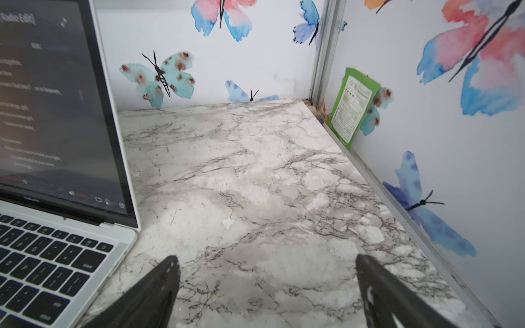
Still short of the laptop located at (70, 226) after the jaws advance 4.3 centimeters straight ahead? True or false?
True.
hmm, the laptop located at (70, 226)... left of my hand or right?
Left.
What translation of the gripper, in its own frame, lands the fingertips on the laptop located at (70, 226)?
Left: 22.2 centimeters; down: 6.5 centimeters; forward: 9.2 centimeters.
